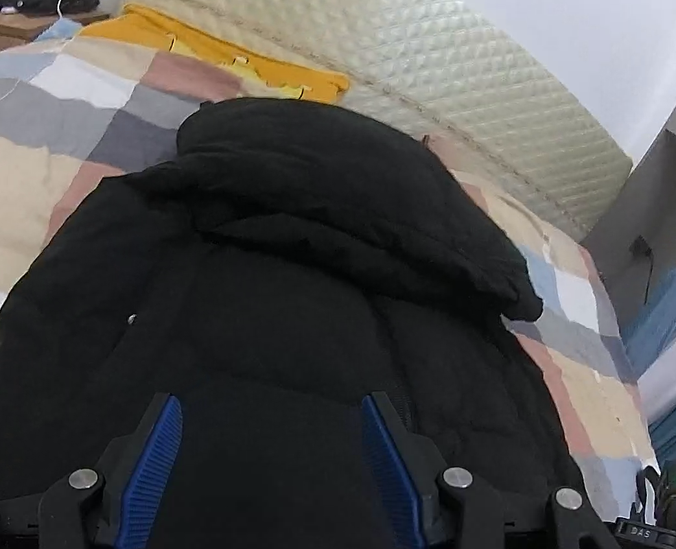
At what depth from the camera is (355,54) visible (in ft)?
3.13

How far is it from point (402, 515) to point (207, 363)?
7.05 inches

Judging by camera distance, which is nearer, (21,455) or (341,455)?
(21,455)

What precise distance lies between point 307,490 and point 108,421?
0.11 m

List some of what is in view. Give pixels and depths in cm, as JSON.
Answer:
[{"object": "yellow garment", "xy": [212, 50], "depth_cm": 75.0}, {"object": "black puffer jacket", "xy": [278, 297], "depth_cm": 31.8}, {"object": "cream quilted headboard", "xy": [381, 37], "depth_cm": 93.4}]

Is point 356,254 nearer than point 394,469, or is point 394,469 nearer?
point 394,469

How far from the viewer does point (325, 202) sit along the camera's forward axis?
1.202 ft

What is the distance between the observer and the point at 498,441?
327 millimetres

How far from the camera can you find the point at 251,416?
0.22m

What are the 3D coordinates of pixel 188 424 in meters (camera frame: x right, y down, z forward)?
(-0.077, 0.079, 0.189)

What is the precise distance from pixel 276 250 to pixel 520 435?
31.4 cm

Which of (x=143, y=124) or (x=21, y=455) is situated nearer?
(x=21, y=455)

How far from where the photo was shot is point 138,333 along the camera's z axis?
22.1 centimetres

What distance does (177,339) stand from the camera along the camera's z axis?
0.763 ft

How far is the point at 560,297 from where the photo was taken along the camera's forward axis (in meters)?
0.92

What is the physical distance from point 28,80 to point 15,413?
0.58m

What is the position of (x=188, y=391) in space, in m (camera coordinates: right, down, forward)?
(-0.082, 0.065, 0.205)

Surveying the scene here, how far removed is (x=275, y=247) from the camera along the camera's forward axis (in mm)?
361
